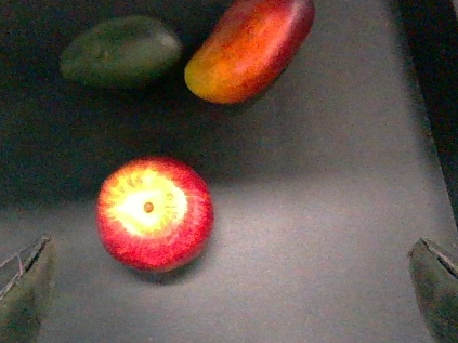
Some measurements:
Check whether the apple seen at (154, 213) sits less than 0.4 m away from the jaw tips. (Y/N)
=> Y
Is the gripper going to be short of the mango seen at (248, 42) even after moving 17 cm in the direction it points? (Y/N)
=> Y
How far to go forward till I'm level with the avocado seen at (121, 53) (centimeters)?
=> Looks like 25.0 cm.
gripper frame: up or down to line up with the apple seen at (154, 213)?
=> It's down.
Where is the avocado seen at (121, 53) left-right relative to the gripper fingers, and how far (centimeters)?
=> From here, 6.7 cm to the left.
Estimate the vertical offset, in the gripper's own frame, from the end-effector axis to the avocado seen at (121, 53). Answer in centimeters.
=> Go 2.9 cm down.
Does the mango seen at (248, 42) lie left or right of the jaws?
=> It's right for the mango seen at (248, 42).
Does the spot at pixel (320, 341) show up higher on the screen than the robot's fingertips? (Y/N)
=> N.
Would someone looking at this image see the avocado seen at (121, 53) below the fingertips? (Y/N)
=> N.
